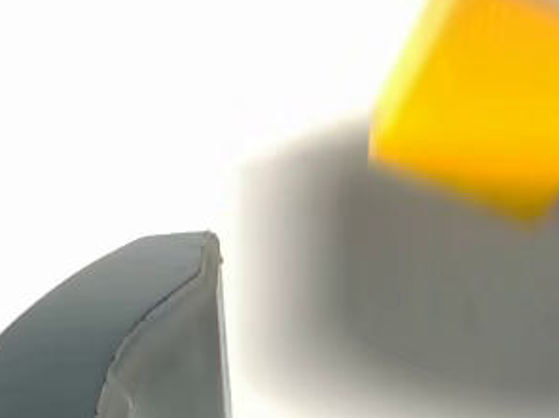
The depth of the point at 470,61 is 0.154 metres.
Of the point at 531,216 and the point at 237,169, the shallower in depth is the point at 531,216.
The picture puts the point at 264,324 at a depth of 0.233 metres.
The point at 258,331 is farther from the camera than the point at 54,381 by 0.153 metres.
